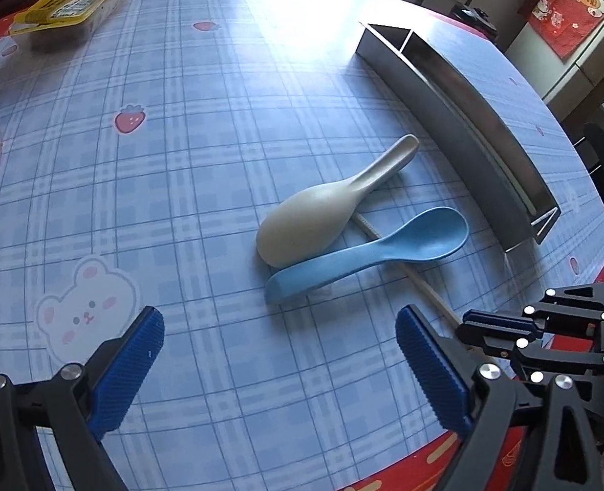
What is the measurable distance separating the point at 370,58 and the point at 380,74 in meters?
0.023

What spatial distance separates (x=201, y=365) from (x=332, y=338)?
0.241ft

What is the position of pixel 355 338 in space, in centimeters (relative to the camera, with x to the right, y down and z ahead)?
(3.2, 5.4, 17.0)

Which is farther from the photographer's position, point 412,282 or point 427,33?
point 427,33

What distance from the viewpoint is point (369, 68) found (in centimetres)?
28.7

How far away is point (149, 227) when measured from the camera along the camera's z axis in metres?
0.160

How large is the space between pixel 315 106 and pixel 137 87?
0.153 meters

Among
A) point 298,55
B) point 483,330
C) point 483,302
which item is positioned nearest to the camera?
point 483,330

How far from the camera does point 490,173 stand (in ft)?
0.713

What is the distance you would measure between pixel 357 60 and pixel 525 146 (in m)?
0.282

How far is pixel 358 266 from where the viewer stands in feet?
0.547

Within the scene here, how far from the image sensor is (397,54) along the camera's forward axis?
0.804ft

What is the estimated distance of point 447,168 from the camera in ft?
0.828

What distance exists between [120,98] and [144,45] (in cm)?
8.6

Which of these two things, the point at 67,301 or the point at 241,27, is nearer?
the point at 67,301

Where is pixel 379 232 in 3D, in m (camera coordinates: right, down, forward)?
(0.054, -0.009, 0.202)

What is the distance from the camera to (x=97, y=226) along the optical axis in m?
0.150

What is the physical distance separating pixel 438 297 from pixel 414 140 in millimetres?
119

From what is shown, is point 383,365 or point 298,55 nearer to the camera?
point 383,365

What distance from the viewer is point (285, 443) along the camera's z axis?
13.6 cm

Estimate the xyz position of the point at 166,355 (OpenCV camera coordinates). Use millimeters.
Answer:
(-69, 58, 138)

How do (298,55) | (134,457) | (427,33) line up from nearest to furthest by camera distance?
(134,457)
(298,55)
(427,33)

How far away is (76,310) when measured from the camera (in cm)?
13.0
